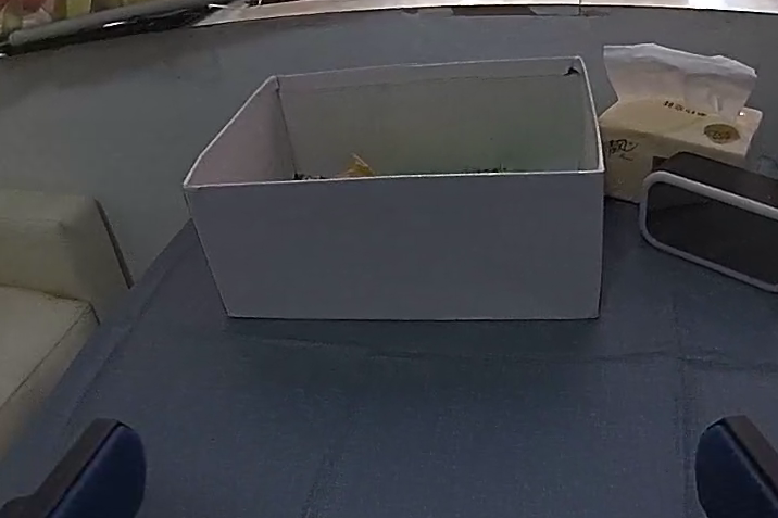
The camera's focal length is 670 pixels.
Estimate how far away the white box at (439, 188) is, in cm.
45.0
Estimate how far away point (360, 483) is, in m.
0.371
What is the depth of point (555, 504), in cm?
34.3
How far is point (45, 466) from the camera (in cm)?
39.4
